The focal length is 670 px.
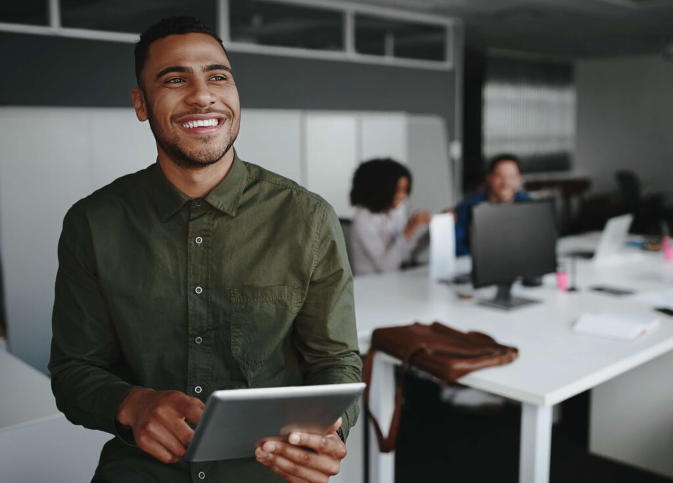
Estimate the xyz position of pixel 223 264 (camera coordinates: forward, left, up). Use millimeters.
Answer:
(1467, 247, -50)

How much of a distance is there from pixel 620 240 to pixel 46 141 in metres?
3.65

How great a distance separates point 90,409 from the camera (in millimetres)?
1388

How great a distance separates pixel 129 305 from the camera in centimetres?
143

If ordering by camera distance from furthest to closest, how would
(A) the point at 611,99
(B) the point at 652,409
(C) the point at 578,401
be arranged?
(A) the point at 611,99 > (C) the point at 578,401 > (B) the point at 652,409

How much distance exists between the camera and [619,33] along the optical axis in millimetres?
8742

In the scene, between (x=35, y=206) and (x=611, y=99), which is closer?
(x=35, y=206)

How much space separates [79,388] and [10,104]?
3.60 m

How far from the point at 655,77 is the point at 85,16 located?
1012cm

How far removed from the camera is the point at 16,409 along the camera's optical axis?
1900 millimetres

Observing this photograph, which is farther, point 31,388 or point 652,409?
point 652,409

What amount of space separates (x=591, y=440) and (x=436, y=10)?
503 cm

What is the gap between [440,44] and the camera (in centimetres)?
764

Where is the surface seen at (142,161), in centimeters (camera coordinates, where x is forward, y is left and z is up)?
(174, 50, 21)

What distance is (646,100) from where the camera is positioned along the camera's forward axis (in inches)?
464

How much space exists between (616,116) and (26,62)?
10.5m

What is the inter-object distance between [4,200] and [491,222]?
111 inches

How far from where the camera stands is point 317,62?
250 inches

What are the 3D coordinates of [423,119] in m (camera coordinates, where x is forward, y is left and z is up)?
(7.43, -0.96, 1.35)

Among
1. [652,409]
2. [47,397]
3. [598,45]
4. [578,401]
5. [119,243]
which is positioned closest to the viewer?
[119,243]

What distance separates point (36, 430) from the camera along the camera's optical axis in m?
1.84

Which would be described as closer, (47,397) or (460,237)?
(47,397)

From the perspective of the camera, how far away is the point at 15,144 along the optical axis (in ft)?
13.2
